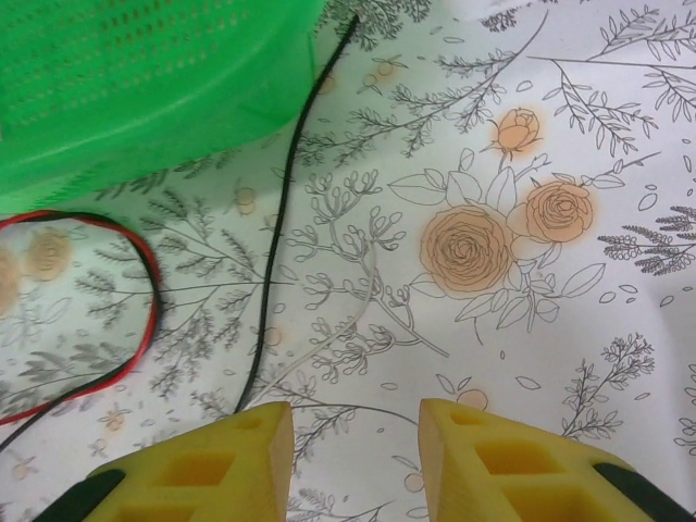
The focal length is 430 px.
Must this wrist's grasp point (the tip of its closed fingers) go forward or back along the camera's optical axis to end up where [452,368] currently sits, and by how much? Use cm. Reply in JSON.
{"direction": "forward", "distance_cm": 8.8}

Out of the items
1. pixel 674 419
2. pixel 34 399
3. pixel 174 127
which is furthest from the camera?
pixel 34 399

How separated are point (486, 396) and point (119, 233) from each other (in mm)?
198

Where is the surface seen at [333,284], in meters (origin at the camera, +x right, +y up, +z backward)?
(-0.008, -0.011, -0.196)

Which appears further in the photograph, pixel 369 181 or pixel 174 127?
pixel 369 181

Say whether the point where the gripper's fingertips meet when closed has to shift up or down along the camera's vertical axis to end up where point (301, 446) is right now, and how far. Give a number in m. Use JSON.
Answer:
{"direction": "down", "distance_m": 0.049}

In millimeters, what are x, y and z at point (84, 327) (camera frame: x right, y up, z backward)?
(-141, -35, -222)

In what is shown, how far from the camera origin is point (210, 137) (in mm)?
177

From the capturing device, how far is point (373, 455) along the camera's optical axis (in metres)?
0.185

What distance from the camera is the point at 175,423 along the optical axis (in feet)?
0.678

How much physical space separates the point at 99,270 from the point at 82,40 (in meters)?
0.129

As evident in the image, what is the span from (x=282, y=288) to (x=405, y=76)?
0.115 meters

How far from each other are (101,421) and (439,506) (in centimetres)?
20.2

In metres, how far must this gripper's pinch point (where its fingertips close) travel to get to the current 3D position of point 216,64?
0.094

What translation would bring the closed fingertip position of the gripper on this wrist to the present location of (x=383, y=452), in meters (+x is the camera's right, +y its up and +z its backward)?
(0.013, -0.048, -0.091)

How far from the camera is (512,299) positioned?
17.9 centimetres

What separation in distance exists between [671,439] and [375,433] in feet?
0.379

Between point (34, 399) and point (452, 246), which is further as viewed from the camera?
point (34, 399)

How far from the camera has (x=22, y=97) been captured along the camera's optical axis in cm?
24.0

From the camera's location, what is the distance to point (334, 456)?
0.189 meters

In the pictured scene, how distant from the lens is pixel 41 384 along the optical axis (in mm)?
225

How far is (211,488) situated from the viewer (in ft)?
0.197

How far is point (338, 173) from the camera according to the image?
0.200 m

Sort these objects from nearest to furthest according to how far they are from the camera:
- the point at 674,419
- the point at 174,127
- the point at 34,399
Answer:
the point at 174,127 → the point at 674,419 → the point at 34,399

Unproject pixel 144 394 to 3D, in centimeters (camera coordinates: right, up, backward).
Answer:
(-10.4, -6.7, -21.1)

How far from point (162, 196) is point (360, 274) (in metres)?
0.112

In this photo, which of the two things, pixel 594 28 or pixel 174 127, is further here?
pixel 594 28
